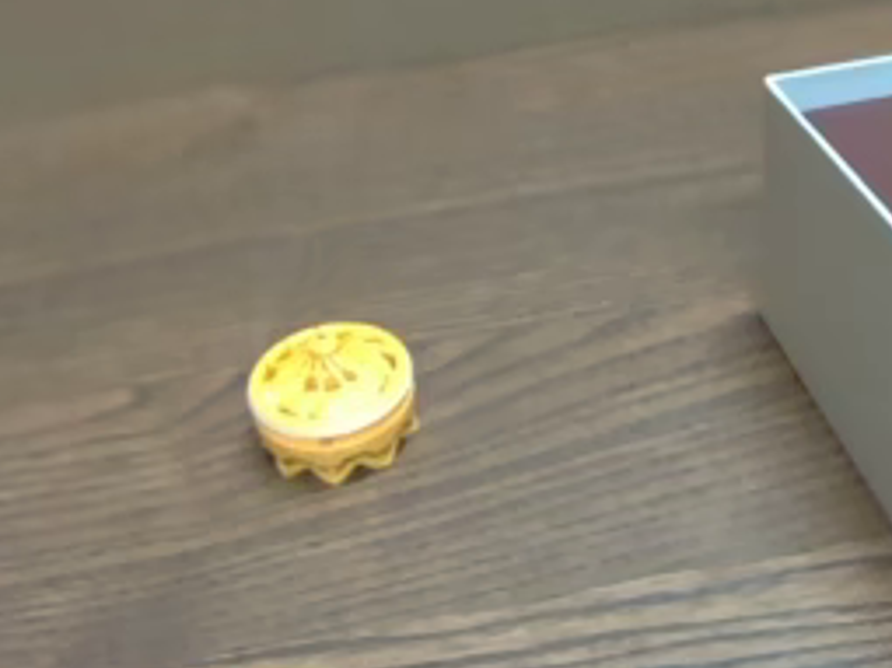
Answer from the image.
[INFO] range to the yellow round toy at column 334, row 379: 35.0 centimeters
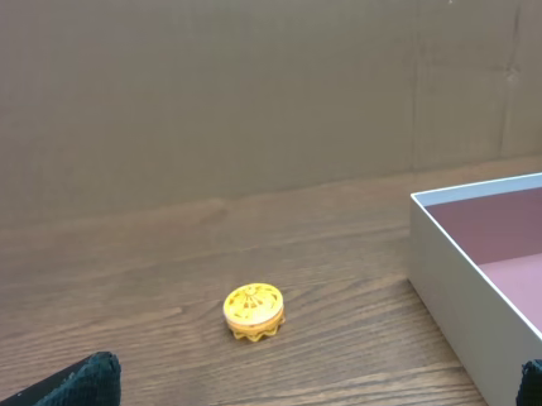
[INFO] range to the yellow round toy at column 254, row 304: 34.8 centimeters
